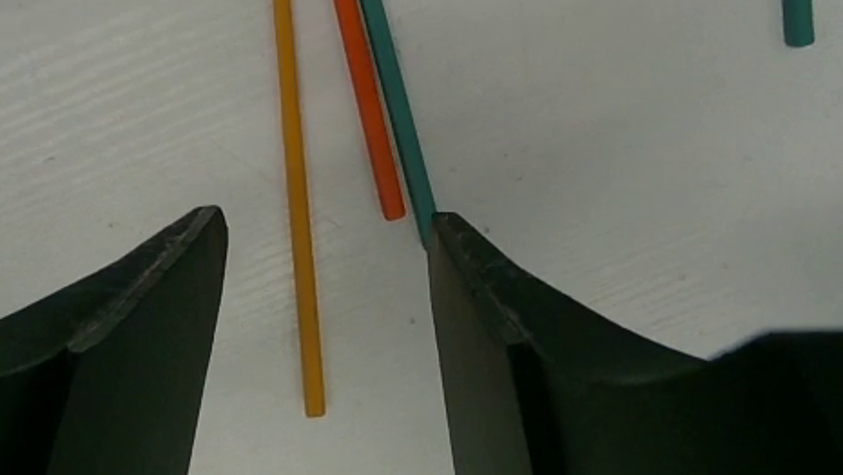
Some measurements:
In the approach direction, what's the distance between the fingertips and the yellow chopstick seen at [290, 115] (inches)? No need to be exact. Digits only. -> 2
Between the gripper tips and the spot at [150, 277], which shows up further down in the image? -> The spot at [150, 277].
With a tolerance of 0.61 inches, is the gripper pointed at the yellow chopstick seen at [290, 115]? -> No.
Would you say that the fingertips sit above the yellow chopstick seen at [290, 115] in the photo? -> No.
